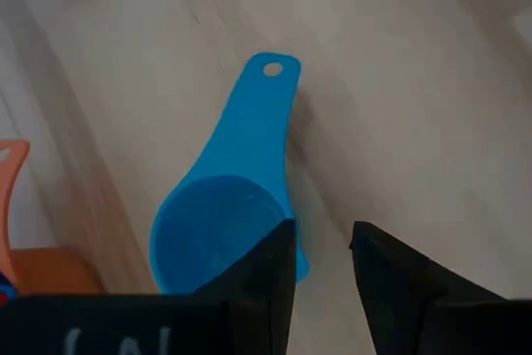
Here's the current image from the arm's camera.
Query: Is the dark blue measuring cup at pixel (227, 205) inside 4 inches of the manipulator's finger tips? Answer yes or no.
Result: Yes
